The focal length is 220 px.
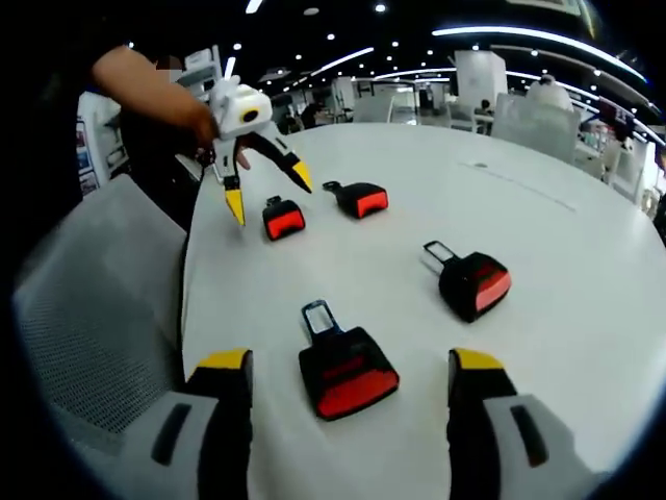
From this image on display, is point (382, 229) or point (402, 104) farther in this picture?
point (402, 104)

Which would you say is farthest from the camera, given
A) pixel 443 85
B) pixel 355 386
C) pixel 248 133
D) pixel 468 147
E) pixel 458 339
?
pixel 443 85

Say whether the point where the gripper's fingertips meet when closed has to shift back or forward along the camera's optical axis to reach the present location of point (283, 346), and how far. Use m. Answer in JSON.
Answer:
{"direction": "forward", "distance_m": 0.025}

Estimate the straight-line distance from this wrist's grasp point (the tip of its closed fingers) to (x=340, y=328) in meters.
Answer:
0.029

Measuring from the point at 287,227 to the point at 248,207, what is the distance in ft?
0.563

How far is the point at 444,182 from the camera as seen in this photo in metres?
0.337

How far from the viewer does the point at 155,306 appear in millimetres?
172

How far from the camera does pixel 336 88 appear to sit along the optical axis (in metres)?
4.703

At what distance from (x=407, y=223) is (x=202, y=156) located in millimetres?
1367

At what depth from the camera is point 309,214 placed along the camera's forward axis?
1.023 feet

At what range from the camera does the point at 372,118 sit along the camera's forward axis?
4.580 feet

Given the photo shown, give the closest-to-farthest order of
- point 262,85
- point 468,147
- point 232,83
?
point 232,83
point 468,147
point 262,85

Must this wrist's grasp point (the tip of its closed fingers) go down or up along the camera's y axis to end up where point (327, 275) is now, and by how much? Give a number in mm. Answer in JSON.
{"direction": "up", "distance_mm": 42}

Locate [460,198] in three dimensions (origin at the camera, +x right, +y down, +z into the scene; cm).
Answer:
(17.9, -8.4, 28.6)

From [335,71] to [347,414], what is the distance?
6.831 m

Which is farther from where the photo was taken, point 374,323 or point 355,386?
point 374,323

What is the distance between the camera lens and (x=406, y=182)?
1.154 ft

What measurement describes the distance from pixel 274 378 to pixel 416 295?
0.126 meters

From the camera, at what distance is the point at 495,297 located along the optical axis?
0.430ft

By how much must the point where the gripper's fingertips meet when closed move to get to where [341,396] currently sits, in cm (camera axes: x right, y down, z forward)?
(-0.4, 1.3, -2.7)

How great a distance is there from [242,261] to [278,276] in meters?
0.064

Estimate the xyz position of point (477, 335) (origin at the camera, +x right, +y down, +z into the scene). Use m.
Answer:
(0.097, 0.058, 0.127)

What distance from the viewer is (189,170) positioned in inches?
33.60

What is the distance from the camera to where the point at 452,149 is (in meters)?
0.528

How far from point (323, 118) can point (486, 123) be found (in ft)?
12.215

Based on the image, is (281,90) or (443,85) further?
(281,90)

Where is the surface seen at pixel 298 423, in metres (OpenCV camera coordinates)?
(-0.026, 0.103, 0.103)
